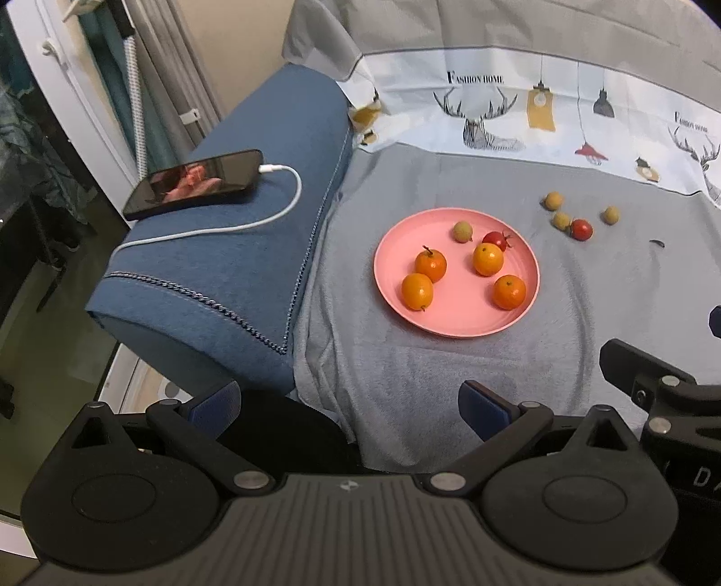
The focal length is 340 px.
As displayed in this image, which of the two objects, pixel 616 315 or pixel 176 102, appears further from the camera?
pixel 176 102

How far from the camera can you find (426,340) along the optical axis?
346 mm

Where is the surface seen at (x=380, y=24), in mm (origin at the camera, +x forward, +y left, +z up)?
(502, -56, 556)

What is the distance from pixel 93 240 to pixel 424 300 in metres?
1.903

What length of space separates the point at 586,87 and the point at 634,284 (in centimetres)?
49.0

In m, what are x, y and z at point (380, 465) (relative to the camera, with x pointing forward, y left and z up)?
(0.294, -0.027, -0.158)

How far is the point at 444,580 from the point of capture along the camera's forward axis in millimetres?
35

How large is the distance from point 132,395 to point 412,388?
38.68 inches

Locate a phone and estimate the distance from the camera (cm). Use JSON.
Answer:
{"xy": [194, 184], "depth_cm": 30.6}

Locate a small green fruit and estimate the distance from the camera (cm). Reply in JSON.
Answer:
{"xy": [463, 231], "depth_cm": 41.1}

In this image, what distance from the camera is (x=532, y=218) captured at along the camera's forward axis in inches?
17.23

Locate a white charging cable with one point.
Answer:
[251, 226]

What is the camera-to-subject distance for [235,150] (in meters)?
0.370

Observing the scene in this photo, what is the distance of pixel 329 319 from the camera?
13.89 inches

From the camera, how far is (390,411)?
31.4cm

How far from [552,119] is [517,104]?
3.34 inches

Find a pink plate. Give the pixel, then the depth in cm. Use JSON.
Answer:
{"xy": [451, 316], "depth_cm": 36.0}

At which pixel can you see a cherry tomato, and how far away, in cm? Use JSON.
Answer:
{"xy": [496, 239], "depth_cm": 38.7}

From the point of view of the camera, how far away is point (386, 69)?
571 mm

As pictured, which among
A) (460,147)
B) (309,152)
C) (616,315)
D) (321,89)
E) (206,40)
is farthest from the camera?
(206,40)

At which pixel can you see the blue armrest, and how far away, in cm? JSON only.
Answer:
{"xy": [225, 271], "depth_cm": 27.3}

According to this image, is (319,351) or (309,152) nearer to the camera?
(319,351)

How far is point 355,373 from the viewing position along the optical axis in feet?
1.095
